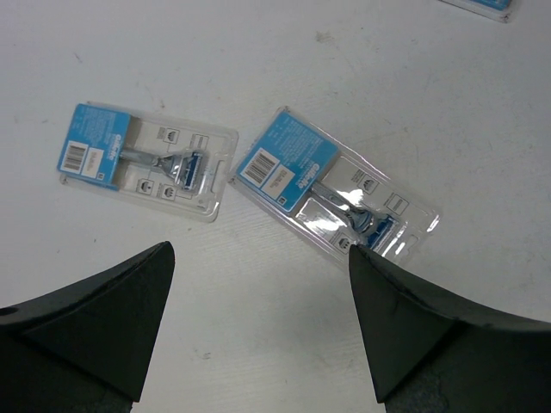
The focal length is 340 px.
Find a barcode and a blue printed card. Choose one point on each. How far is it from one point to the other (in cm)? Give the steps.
Barcode: at (263, 163), depth ≈ 33.3 cm
Blue printed card: at (287, 158), depth ≈ 33.0 cm
Difference across the image ≈ 2.5 cm
Depth difference = 33.3 - 33.0 = 0.3 cm
Distance = √(difference across the image² + depth difference²) = √(2.5² + 0.3²) = 2.5 cm
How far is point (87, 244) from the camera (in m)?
0.375
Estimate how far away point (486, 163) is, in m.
0.323
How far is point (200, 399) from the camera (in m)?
0.336
